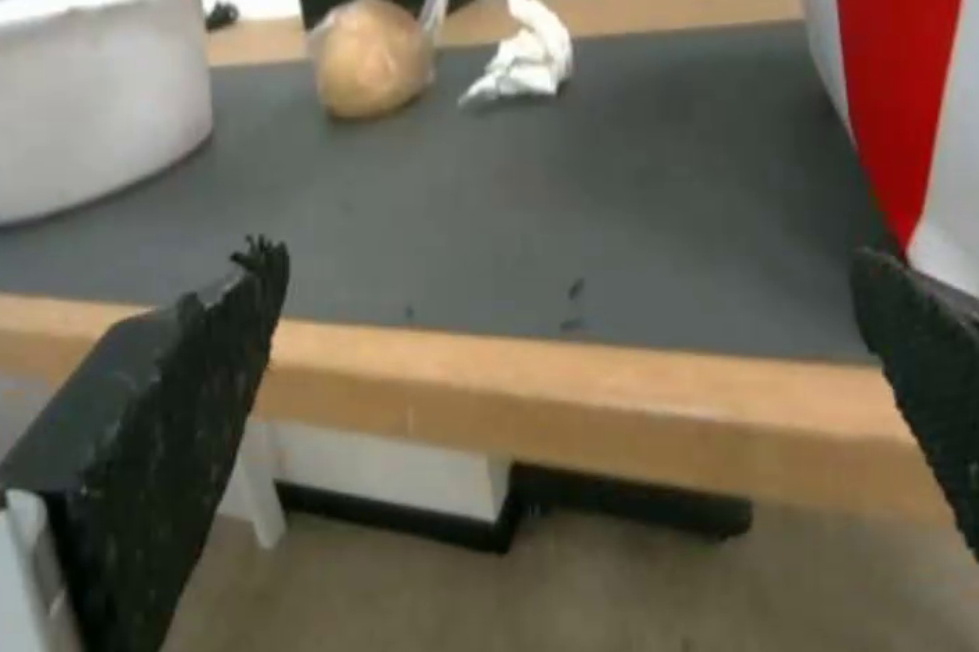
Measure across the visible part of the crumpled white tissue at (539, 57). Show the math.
True size ≈ 5.8 cm
Edges: (497, 43), (571, 68)
Apparent size = √((571 - 497)² + (68 - 43)²) = 78 px
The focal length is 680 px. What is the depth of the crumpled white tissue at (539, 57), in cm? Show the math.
Depth = focal length · true size / apparent size = 680 · 5.8 / 78 = 50.6 cm
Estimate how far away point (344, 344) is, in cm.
27.2
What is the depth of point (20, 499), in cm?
7.2
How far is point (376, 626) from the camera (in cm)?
118.5
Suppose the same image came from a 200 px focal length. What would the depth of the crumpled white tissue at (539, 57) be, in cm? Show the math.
Depth = focal length · true size / apparent size = 200 · 5.8 / 78 = 14.9 cm
